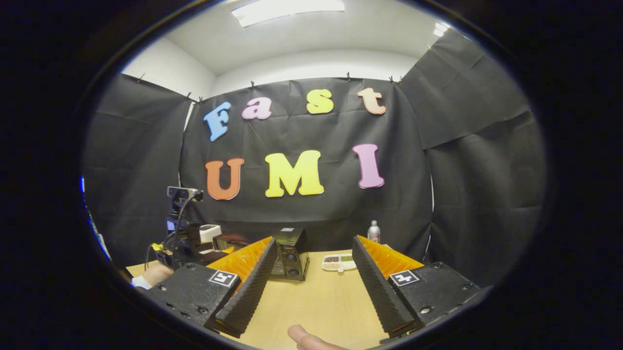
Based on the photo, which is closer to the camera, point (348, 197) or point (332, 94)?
point (348, 197)

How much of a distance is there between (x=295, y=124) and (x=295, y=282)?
102.8cm

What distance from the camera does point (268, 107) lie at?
1.030 metres

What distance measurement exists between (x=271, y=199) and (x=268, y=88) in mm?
981

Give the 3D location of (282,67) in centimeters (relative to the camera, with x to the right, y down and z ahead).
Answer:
(-37.5, -151.6, 141.9)

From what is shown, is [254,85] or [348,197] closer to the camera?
[348,197]

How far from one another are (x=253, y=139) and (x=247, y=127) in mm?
126

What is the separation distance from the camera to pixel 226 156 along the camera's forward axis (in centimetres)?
98.3

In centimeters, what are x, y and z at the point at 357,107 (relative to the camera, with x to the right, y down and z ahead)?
(32.0, -58.1, 100.9)

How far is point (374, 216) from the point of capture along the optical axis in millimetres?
916

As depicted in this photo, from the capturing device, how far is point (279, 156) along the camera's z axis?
999 millimetres

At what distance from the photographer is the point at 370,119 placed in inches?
38.97

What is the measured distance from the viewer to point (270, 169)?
98.5cm

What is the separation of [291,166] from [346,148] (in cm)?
37.9

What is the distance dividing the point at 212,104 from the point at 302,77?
0.821 metres

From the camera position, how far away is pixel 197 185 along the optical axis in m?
0.934

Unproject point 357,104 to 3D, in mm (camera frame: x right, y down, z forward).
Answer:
(324, -613, 1012)

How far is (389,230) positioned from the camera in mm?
894

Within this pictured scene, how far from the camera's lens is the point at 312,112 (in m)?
1.022

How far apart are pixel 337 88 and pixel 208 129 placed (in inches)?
43.29
